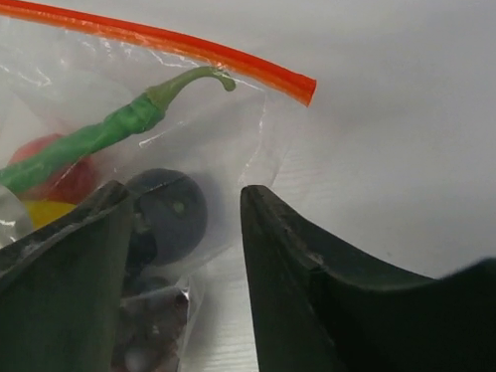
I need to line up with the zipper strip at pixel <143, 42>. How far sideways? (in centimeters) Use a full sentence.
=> The left/right displacement of the zipper strip at pixel <143, 42> relative to the tool tip is 2.7 cm to the left.
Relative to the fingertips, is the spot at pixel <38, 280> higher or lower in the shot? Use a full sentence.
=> In the shot, the spot at pixel <38, 280> appears lower than the fingertips.
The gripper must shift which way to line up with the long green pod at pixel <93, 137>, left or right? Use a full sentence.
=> From the hand's current position, the long green pod at pixel <93, 137> is to the left.
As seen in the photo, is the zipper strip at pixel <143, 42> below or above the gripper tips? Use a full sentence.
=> The zipper strip at pixel <143, 42> appears above the gripper tips in the photo.
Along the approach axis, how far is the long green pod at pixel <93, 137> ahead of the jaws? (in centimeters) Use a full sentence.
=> The along-axis distance from the fingertips to the long green pod at pixel <93, 137> works out to 8.4 cm.
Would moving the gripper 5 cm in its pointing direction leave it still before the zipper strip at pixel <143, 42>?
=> yes
